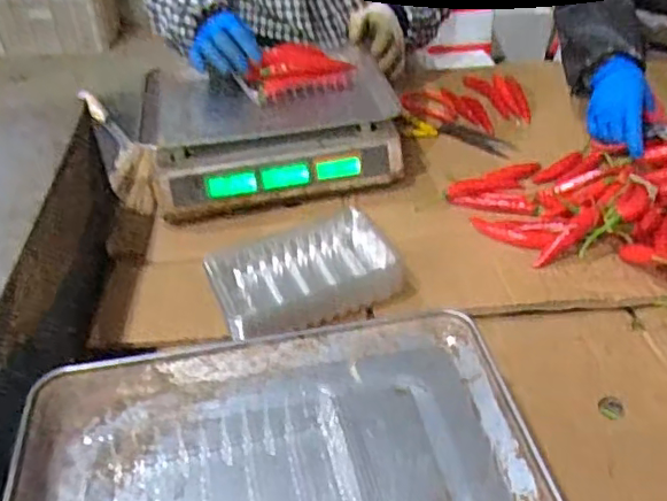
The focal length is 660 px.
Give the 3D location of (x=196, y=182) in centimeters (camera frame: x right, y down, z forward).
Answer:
(-16.7, -8.4, 81.4)

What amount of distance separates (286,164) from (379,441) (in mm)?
468

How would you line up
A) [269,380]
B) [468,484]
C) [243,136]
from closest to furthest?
[468,484]
[269,380]
[243,136]

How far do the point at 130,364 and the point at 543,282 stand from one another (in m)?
0.43

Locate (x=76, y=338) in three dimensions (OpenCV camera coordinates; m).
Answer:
(-0.254, 0.087, 0.659)

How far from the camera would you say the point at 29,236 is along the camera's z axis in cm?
57.4

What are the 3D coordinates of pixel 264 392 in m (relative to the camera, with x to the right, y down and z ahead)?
(-0.050, 0.102, 0.479)

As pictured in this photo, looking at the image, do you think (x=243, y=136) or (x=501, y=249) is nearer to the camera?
(x=501, y=249)

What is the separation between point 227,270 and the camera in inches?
27.73

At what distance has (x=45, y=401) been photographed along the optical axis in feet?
1.53

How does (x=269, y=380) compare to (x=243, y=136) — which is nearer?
(x=269, y=380)

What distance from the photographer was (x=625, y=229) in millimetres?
706

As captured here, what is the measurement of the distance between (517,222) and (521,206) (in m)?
0.03

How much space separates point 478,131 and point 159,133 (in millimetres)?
461

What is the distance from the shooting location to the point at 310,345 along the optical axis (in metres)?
0.51

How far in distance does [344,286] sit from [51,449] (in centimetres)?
30.8

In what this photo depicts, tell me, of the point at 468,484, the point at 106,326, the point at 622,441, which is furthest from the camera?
the point at 106,326

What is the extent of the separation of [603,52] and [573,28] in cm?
5.6

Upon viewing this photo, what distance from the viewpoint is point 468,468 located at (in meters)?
0.42

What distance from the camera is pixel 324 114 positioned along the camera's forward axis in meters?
0.86

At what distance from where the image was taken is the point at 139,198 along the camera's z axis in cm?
88.8

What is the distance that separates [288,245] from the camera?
729mm

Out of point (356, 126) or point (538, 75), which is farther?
point (538, 75)
